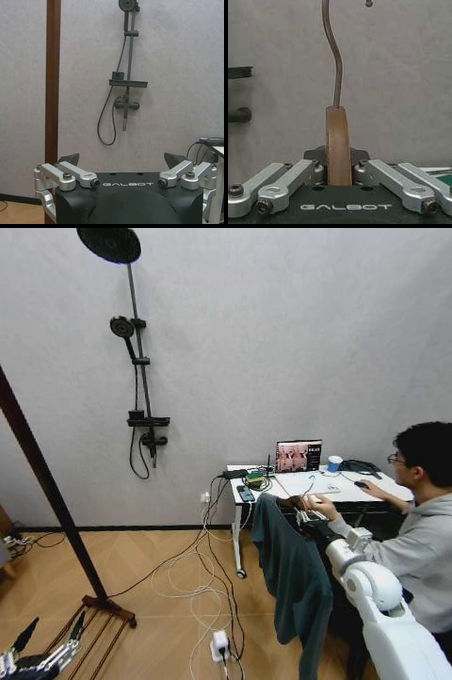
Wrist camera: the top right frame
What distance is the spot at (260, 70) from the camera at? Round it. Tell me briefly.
In this image, the depth of the spot at (260, 70) is roughly 121 centimeters.
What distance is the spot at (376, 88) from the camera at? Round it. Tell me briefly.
In this image, the depth of the spot at (376, 88) is roughly 114 centimeters.
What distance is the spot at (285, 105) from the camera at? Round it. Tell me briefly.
In this image, the depth of the spot at (285, 105) is roughly 121 centimeters.
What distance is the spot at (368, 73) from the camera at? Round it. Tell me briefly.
In this image, the depth of the spot at (368, 73) is roughly 113 centimeters.
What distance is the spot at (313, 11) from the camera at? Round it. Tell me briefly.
In this image, the depth of the spot at (313, 11) is roughly 113 centimeters.
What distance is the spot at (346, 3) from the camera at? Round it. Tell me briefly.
In this image, the depth of the spot at (346, 3) is roughly 110 centimeters.
